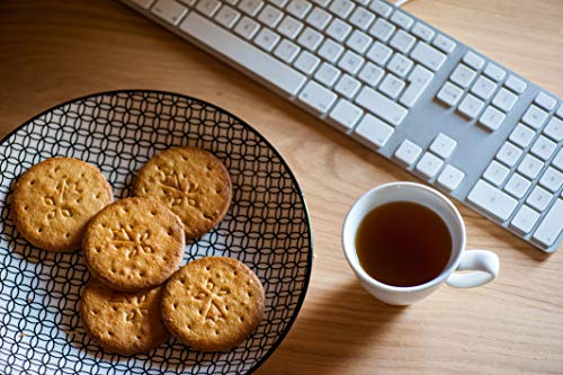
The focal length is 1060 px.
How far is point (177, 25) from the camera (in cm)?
79.0
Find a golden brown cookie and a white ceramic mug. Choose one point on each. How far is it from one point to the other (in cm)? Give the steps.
Golden brown cookie: at (59, 202), depth: about 72.3 cm
White ceramic mug: at (455, 228), depth: about 66.3 cm
Gap across the image: about 26.2 cm
Depth gap = 72.3 - 66.3 = 6.0 cm
Total distance = sqrt(gap across the image^2 + depth gap^2) = sqrt(26.2^2 + 6.0^2) = 26.9 cm
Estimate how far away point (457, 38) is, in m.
0.80
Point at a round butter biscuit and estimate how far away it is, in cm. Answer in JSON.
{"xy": [213, 303], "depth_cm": 68.9}
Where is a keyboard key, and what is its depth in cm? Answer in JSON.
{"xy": [243, 53], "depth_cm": 77.5}
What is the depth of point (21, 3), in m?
0.82
